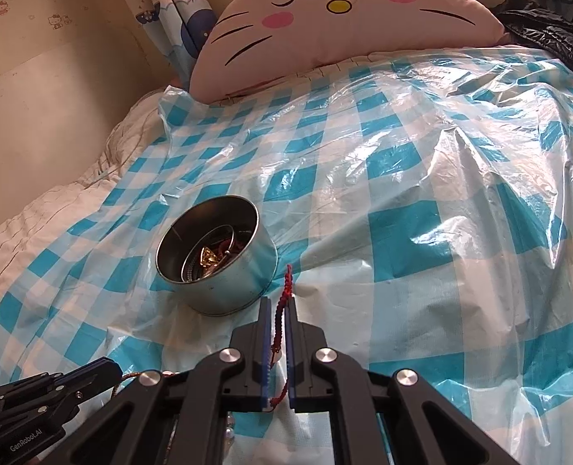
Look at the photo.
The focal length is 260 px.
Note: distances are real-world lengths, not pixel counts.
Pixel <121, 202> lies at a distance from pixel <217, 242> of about 349 millimeters.
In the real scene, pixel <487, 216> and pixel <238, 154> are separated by 386 millimeters, point to point.
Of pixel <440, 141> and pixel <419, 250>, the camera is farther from pixel <440, 141>.
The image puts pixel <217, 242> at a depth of 235 millimeters.
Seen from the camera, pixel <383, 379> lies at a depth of 70 millimeters.
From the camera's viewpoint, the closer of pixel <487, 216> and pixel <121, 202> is pixel <487, 216>.
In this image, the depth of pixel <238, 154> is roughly 428 millimeters.
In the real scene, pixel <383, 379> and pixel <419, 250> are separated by 106 millimeters, point to point.
